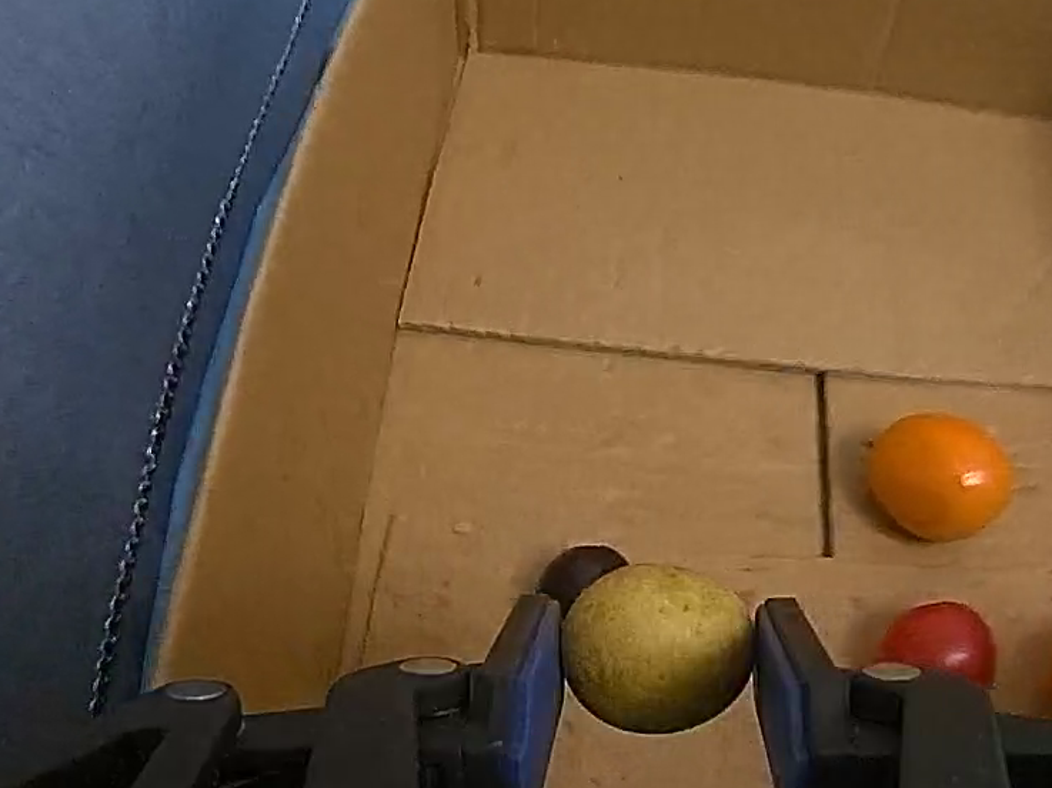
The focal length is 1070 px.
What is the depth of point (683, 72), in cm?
39.8
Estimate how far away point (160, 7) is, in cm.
28.5
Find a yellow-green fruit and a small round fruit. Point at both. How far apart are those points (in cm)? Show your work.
Yellow-green fruit: at (655, 644), depth ≈ 13.1 cm
Small round fruit: at (941, 477), depth ≈ 28.7 cm
Difference in the image plane ≈ 7.7 cm
Depth difference = 28.7 - 13.1 = 15.6 cm
Total distance = √(difference in the image plane² + depth difference²) = √(7.7² + 15.6²) = 17.4 cm
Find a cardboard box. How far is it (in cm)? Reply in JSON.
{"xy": [687, 167], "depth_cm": 37.2}
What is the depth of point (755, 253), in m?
0.355
